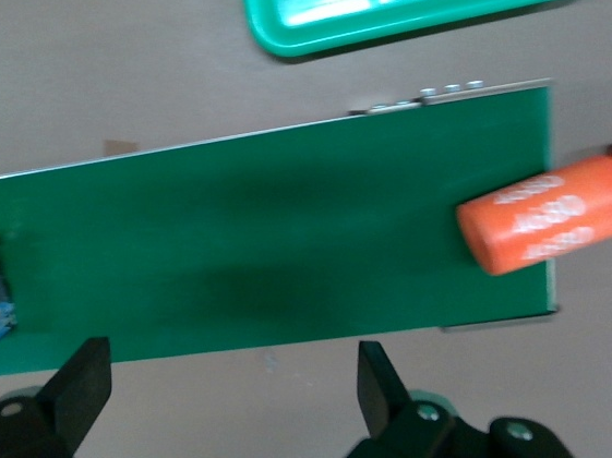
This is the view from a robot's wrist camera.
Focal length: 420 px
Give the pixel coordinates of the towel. I don't see the towel anywhere in the frame.
